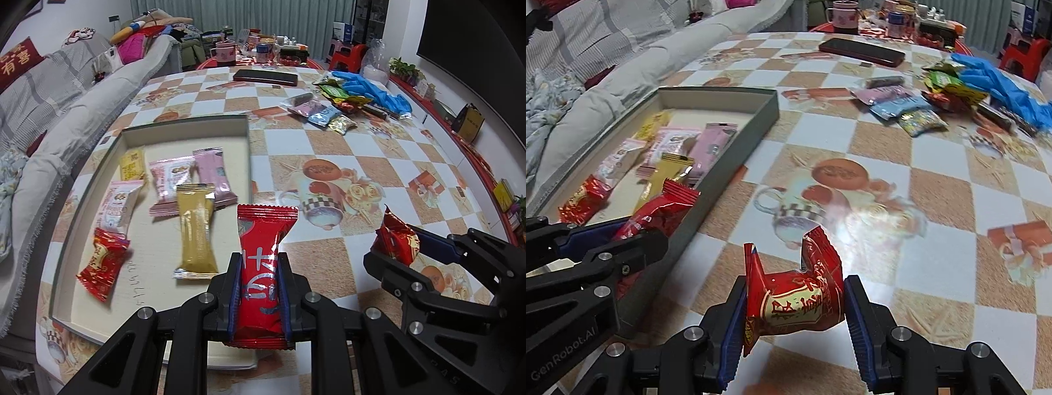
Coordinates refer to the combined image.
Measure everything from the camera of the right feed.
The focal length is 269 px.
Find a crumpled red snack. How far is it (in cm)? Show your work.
Pixel: (795, 295)
Opposite edges: (746, 298), (843, 275)
Size in pixels = sqrt((843 - 746)^2 + (298 - 275)^2) = 100 px
Real size ≈ 3.8 cm
Depth = focal length * real size / size in pixels = 269 * 3.8 / 100 = 10.2 cm
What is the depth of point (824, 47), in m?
0.45
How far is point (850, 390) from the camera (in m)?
0.13
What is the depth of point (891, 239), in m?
0.20
